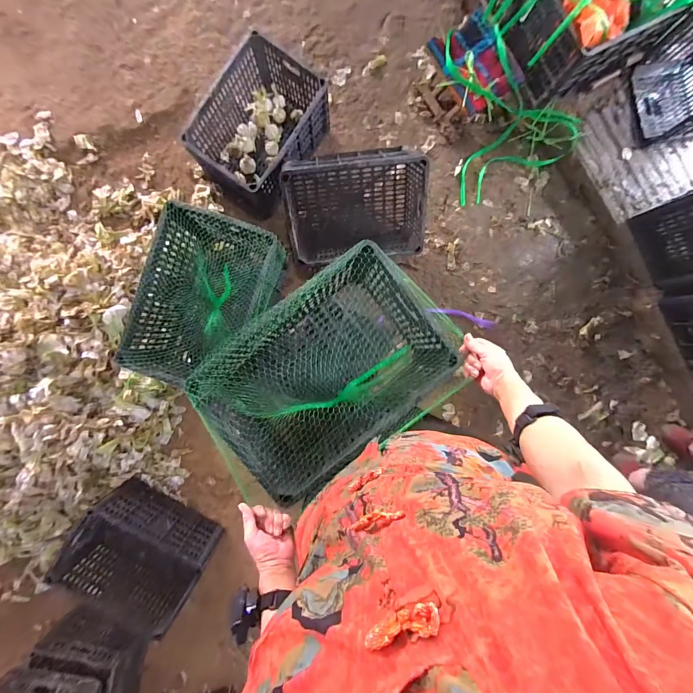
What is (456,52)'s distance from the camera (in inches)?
41.34

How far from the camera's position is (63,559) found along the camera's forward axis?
104.6cm

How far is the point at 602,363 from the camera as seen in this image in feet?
4.170

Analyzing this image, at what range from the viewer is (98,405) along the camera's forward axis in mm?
1134

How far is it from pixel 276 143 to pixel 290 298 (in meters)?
0.900

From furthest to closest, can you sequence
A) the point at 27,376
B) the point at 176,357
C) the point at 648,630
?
the point at 27,376 → the point at 176,357 → the point at 648,630

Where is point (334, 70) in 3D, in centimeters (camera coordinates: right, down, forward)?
(-4.5, -106.7, 119.4)

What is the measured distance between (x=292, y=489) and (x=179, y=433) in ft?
2.762

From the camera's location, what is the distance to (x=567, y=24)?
0.865 m

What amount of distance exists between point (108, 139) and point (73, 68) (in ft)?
1.276

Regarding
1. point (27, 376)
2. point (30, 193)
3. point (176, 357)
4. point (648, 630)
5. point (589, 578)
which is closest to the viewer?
point (648, 630)

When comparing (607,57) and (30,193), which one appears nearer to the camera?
(607,57)

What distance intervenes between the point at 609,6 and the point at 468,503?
4.561 feet

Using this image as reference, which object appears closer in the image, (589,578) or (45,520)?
(589,578)

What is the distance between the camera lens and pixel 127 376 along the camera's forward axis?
1124 mm

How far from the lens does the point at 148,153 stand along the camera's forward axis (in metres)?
1.197

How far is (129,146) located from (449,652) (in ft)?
5.564

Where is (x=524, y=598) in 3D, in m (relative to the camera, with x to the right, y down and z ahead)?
(0.099, 0.140, 0.172)

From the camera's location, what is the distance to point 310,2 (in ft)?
3.931

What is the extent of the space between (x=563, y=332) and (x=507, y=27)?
1.035m

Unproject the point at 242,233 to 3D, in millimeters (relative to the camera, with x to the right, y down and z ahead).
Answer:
(-259, -282, 768)

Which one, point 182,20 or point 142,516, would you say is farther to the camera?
point 182,20

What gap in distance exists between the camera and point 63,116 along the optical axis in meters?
1.260
